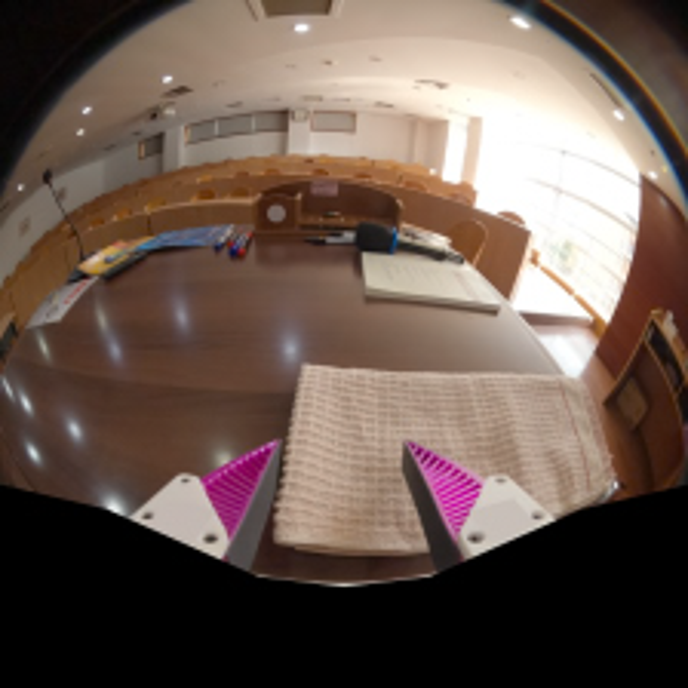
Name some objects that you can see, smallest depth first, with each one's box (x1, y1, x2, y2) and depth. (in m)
1. beige woven towel: [273, 366, 614, 556]; 0.170 m
2. white notebook: [362, 252, 501, 313]; 0.473 m
3. black microphone: [356, 221, 464, 264]; 0.560 m
4. wooden chair: [448, 221, 488, 264]; 1.856 m
5. wooden chair: [190, 187, 215, 203]; 2.729 m

